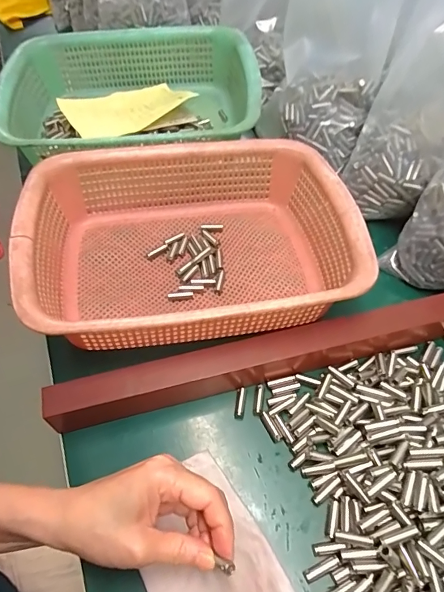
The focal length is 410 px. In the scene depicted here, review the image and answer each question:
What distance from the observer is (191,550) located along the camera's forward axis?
9.74 inches

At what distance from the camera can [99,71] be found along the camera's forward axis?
0.58m

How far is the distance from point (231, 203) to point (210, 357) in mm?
221

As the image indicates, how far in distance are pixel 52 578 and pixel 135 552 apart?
22.6cm

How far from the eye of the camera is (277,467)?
0.32m

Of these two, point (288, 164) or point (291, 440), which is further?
point (288, 164)

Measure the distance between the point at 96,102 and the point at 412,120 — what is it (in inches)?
15.04

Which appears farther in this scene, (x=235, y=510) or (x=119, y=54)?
(x=119, y=54)

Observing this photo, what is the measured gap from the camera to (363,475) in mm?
298

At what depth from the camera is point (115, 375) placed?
0.32 meters

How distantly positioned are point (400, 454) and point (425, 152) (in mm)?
289

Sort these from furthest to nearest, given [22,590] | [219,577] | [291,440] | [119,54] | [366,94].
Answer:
1. [119,54]
2. [366,94]
3. [22,590]
4. [291,440]
5. [219,577]

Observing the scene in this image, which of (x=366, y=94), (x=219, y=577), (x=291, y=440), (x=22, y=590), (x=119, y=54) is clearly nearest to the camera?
(x=219, y=577)

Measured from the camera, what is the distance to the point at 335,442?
1.030ft

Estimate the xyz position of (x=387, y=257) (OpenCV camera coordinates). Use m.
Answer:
(0.169, -0.038, 0.432)

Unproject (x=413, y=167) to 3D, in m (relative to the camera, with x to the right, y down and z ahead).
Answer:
(0.185, -0.123, 0.414)

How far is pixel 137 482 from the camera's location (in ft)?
0.82

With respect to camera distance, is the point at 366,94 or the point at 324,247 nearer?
the point at 324,247

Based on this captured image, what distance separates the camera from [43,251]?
0.37 meters

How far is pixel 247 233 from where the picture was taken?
0.46 metres

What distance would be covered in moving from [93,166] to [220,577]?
1.238 ft

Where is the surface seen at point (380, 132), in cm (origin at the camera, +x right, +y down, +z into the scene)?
(16.1, -16.5, 43.5)

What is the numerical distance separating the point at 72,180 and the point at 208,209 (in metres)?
0.15
